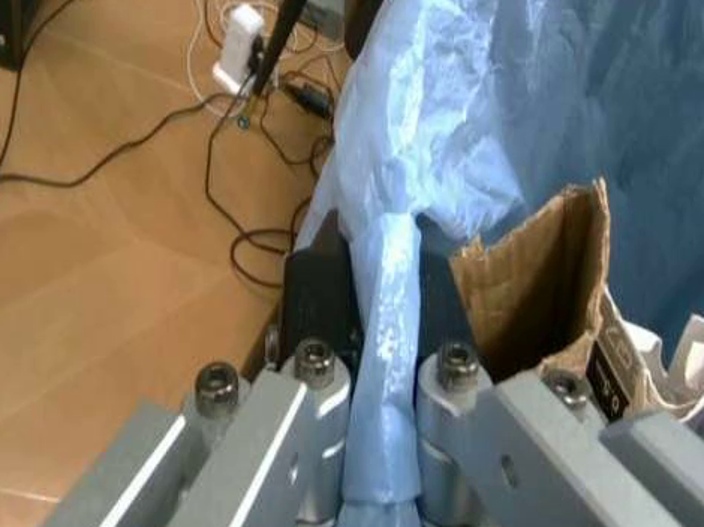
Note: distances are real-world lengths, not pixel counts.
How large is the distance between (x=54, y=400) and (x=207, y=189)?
17.99 inches

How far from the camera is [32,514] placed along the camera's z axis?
26.20 inches

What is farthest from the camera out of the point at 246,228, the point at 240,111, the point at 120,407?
the point at 240,111

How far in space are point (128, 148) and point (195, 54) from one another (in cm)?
32.8

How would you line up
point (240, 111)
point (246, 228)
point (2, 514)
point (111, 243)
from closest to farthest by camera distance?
point (2, 514), point (111, 243), point (246, 228), point (240, 111)

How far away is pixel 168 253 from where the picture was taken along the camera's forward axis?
952 mm

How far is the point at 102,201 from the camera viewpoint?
93.9cm

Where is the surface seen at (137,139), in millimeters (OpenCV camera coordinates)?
(-482, -207, 1042)

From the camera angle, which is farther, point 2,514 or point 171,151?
point 171,151

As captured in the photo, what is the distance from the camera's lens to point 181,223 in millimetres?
997

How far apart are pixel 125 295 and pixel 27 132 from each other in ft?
1.136

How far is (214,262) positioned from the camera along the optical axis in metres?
0.990

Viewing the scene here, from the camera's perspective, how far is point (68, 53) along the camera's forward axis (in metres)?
1.063

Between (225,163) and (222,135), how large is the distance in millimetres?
72

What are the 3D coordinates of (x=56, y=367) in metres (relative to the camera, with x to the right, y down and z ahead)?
(-0.492, 0.130, 0.771)

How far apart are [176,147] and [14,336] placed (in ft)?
1.502

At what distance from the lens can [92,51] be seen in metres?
1.097

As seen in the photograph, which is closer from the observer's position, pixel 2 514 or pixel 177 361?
pixel 2 514

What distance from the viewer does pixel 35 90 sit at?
982 mm

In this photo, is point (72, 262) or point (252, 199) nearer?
point (72, 262)

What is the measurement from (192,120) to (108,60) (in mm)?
228

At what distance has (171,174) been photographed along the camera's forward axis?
3.419 feet

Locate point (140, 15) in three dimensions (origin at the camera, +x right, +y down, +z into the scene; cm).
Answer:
(-56.0, -49.0, 121.7)
